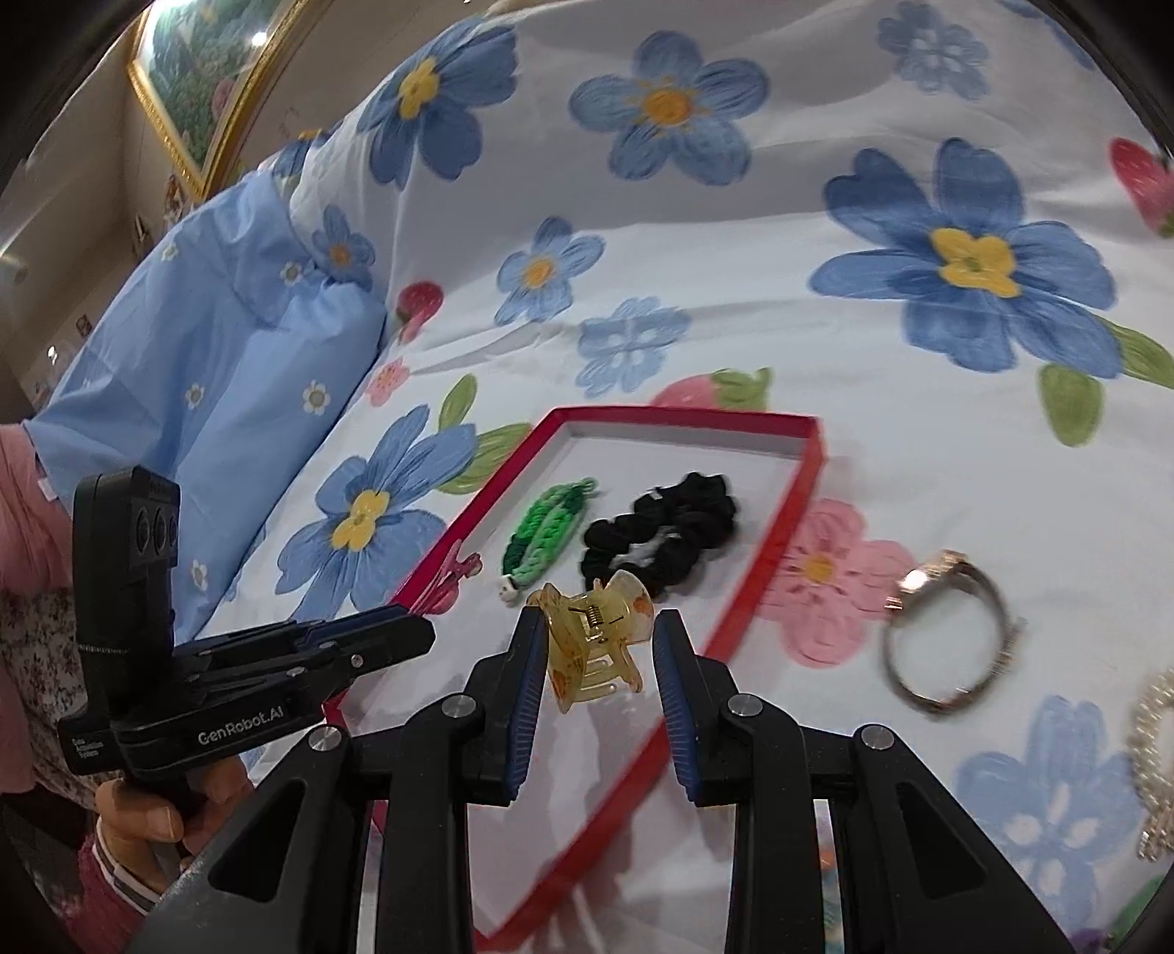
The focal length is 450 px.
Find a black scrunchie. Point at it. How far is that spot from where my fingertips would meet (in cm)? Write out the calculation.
Where the fingertips would meet: pixel (600, 628), depth: about 12.9 cm
Black scrunchie: pixel (695, 511), depth: about 21.0 cm
Forward = object depth - fingertip depth = 21.0 - 12.9 = 8.1 cm
Right of the fingertips: about 4.5 cm
Down from the fingertips: about -3.3 cm
Straight-line distance = sqrt(forward^2 + right^2 + down^2) = sqrt(8.1^2 + 4.5^2 + (-3.3)^2) = 9.8 cm
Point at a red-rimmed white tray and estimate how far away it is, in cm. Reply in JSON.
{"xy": [596, 759], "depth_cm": 17.4}
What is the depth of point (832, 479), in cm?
20.9
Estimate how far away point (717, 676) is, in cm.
9.1
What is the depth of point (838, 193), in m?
0.28
